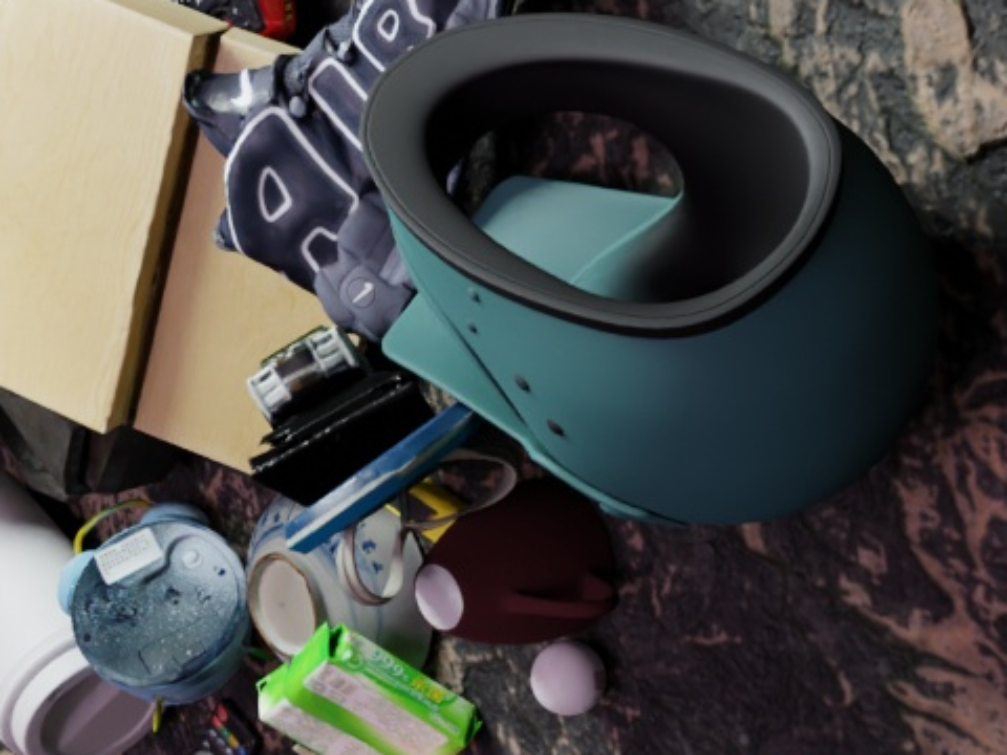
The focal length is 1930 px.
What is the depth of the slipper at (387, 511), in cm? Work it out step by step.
Edges: (294, 554), (464, 403)
Physical size parallel to the image plane ≈ 11.2 cm
Size in the image = √((464 − 294)² + (554 − 403)²) = 227 px
Depth = focal length × physical size ÷ size in the image = 1930 × 11.2 ÷ 227 = 95.2 cm
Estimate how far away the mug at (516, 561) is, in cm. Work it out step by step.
Edges: (415, 574), (618, 574)
Physical size parallel to the image plane ≈ 10.7 cm
Size in the image = 618 − 415 = 203 px
Depth = focal length × physical size ÷ size in the image = 1930 × 10.7 ÷ 203 = 101.7 cm
